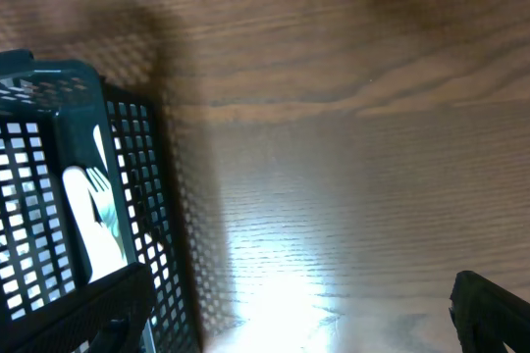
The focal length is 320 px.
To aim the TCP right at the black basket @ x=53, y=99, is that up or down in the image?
up
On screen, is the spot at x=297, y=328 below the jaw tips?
yes
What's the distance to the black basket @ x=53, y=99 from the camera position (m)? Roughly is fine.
0.26
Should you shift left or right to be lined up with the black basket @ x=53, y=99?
left
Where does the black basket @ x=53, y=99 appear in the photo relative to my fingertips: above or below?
above
